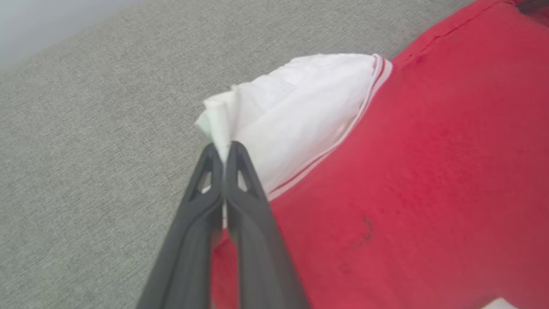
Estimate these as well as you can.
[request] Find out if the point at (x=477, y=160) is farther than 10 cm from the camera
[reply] Yes
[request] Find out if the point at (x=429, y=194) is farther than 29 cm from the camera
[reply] No
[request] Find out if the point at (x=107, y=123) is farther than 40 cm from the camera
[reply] No
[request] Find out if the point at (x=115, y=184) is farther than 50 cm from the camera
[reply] No
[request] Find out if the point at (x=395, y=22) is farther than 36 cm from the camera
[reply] No
